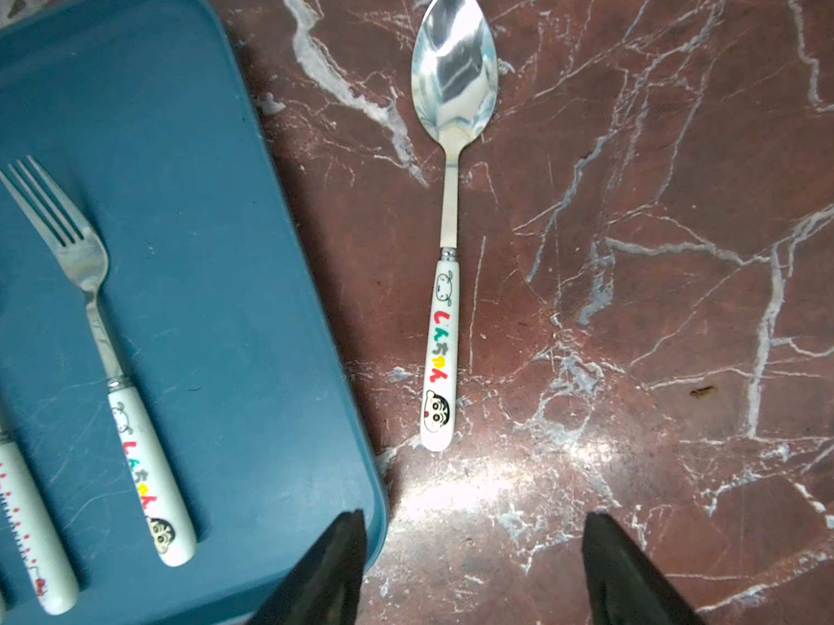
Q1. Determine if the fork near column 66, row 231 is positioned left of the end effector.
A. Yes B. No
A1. A

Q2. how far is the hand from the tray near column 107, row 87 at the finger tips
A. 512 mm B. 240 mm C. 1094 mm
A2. B

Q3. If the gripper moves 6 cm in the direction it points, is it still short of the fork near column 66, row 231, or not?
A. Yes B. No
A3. A

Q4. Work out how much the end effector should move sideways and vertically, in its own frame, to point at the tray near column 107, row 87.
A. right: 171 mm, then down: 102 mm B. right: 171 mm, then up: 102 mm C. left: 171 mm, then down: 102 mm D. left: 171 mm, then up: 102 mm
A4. D

